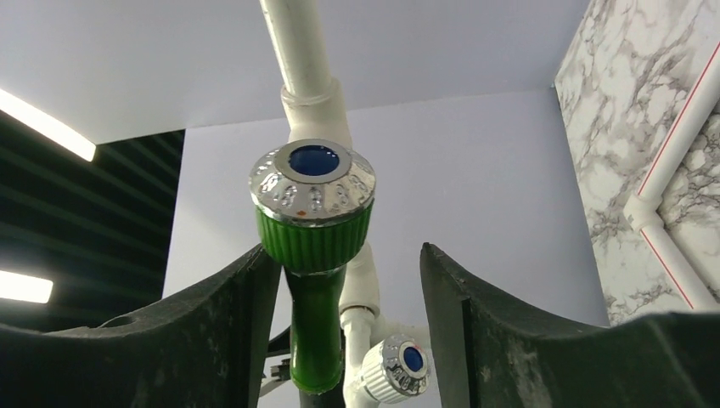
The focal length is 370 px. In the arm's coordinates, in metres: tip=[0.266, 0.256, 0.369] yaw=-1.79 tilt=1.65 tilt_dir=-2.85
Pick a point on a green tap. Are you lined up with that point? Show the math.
Green tap: pixel (314, 233)
Going straight down, the gripper lands: right of the image
Gap right in the image: about -0.050 m
Gap up in the image: about -0.003 m
Image right, in the arm's axes = (cos(yaw), sin(yaw)) = (cos(-1.79), sin(-1.79)) = (-0.217, -0.976)
Image up, in the arm's axes = (-sin(yaw), cos(yaw)) = (0.976, -0.217)
Move = gap right * image right + gap up * image up = -0.050 * (-0.217, -0.976) + (-0.003) * (0.976, -0.217) = (0.008, 0.049) m
New position = tip + move = (0.266, 0.256) + (0.008, 0.049) = (0.274, 0.305) m
Distance to move = sqrt(0.008^2 + 0.049^2) = 0.050 m
Lined up (within 0.02 m)? 0.050 >= 0.02, so no
